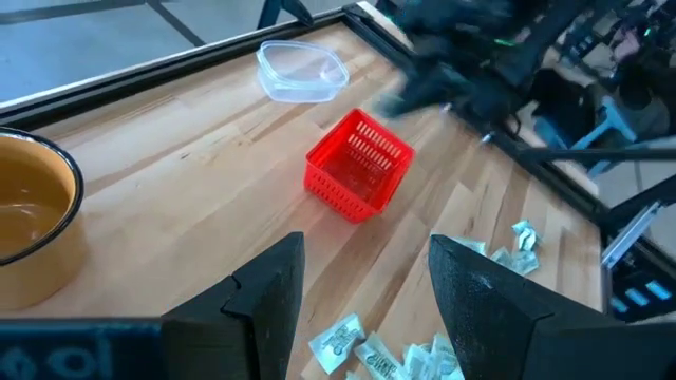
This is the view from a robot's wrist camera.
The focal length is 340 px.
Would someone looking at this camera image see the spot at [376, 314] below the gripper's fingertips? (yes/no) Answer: Yes.
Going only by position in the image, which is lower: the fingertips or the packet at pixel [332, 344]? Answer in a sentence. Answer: In the image, the packet at pixel [332, 344] appears lower than the fingertips.
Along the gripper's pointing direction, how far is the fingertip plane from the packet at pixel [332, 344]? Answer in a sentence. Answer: The axial distance from the jaws to the packet at pixel [332, 344] is 17.3 centimeters.
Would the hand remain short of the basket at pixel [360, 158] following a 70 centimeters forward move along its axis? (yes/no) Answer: no
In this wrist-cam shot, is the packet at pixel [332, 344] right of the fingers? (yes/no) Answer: no
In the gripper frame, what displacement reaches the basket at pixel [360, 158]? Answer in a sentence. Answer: In the end effector's own frame, reaching the basket at pixel [360, 158] takes a move of 1.9 centimeters to the right, 7.3 centimeters down and 41.2 centimeters forward.
